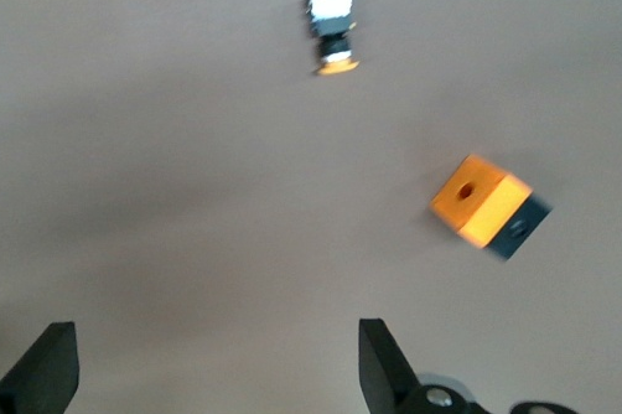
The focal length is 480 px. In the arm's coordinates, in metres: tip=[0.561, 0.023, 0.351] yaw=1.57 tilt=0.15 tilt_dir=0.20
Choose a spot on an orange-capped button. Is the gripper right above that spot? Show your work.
Orange-capped button: at (332, 35)
Spot straight below the gripper: (225, 124)
Gap right in the image ≈ 0.107 m
Gap up in the image ≈ 0.091 m
Image right, in the arm's axes = (cos(yaw), sin(yaw)) = (cos(1.57), sin(1.57)) = (0.001, 1.000)
Image up, in the arm's axes = (-sin(yaw), cos(yaw)) = (-1.000, 0.001)
Move = gap right × image right + gap up × image up = 0.107 × (0.001, 1.000) + 0.091 × (-1.000, 0.001) = (-0.091, 0.107) m
Goal = tip + move = (0.561, 0.023) + (-0.091, 0.107) = (0.470, 0.130) m
Length of the move = √((-0.091)² + 0.107²) = 0.140 m
Lined up (within 0.02 m)? 0.140 ≥ 0.02, so no
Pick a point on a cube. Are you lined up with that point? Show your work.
Cube: at (481, 203)
Spot straight below the gripper: (225, 124)
Gap right in the image ≈ 0.251 m
Gap up in the image ≈ -0.072 m
Image right, in the arm's axes = (cos(yaw), sin(yaw)) = (cos(1.57), sin(1.57)) = (0.001, 1.000)
Image up, in the arm's axes = (-sin(yaw), cos(yaw)) = (-1.000, 0.001)
Move = gap right × image right + gap up × image up = 0.251 × (0.001, 1.000) + (-0.072) × (-1.000, 0.001) = (0.072, 0.251) m
Goal = tip + move = (0.561, 0.023) + (0.072, 0.251) = (0.633, 0.274) m
Length of the move = √(0.072² + 0.251²) = 0.261 m
Lined up (within 0.02 m)? 0.261 ≥ 0.02, so no
